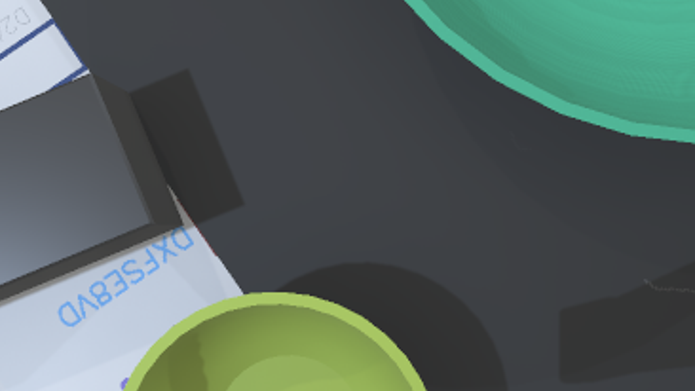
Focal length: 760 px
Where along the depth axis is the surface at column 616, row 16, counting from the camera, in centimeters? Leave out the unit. 21.1
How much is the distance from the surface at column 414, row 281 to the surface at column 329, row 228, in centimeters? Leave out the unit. 2.9
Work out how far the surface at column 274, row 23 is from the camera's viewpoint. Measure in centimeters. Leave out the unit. 22.4
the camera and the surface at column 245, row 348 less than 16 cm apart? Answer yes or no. no
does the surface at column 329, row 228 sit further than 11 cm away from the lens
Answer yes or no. yes
